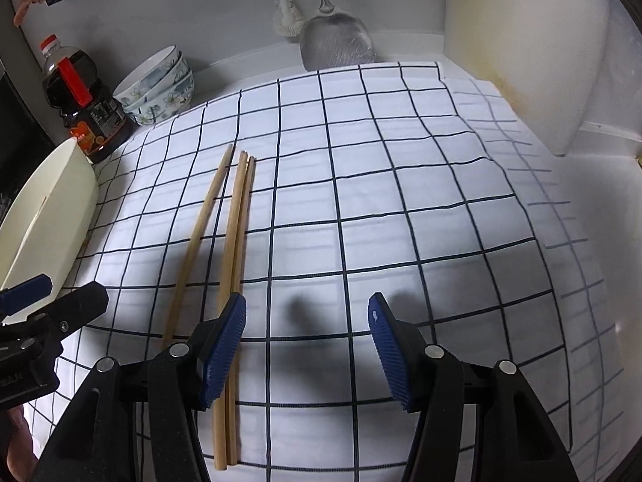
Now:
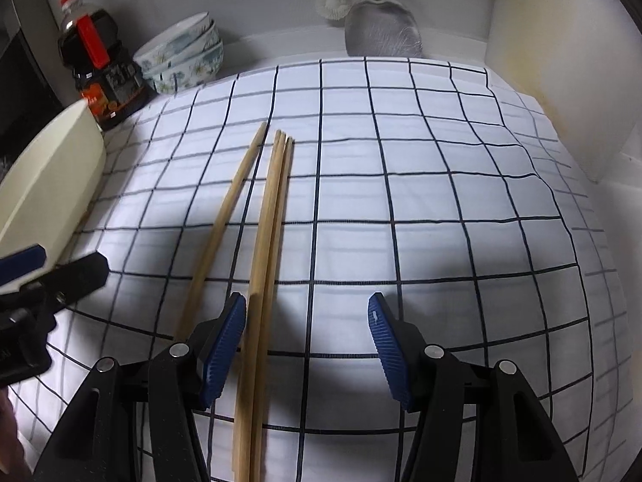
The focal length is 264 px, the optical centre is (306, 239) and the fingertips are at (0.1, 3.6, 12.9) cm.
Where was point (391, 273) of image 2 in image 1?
[338, 265]
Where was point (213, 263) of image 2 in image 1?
[191, 271]
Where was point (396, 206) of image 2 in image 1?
[343, 206]
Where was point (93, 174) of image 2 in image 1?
[89, 205]
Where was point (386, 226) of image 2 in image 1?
[334, 224]
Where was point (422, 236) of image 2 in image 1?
[367, 230]
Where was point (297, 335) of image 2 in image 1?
[260, 323]
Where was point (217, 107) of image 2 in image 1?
[190, 134]
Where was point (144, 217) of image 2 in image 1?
[135, 239]
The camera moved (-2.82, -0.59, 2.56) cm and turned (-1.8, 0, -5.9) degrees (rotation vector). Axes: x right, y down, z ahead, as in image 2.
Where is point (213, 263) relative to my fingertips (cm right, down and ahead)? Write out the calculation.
Match in image 1: (191, 271)
Lens distortion: too large to triangulate
Depth by eye ≈ 15.5 cm
Right of the camera ≈ -5.7 cm
Down from the camera ≈ 1.5 cm
Offset = (right, down, depth) − fingertips = (-5.7, 1.5, 15.5) − (0.1, 3.6, 12.9) = (-5.8, -2.1, 2.6) cm
Is that point where the fingertips would close? no
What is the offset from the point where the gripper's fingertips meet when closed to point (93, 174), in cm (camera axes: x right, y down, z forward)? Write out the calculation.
Match in image 1: (89, 205)
Lens distortion: too large to triangulate
Depth by eye ≈ 20.5 cm
Right of the camera ≈ -22.5 cm
Down from the camera ≈ -6.8 cm
Offset = (right, down, depth) − fingertips = (-22.5, -6.8, 20.5) − (0.1, 3.6, 12.9) = (-22.6, -10.4, 7.6) cm
Is that point where the fingertips would close? no
